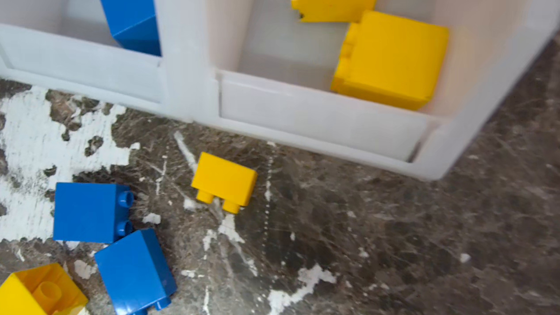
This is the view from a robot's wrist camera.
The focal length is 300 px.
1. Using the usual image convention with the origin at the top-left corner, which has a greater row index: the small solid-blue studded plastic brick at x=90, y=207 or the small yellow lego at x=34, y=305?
the small yellow lego
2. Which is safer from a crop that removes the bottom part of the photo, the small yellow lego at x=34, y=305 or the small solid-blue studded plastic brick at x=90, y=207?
the small solid-blue studded plastic brick
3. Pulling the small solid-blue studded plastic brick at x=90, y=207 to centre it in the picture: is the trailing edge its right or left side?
left
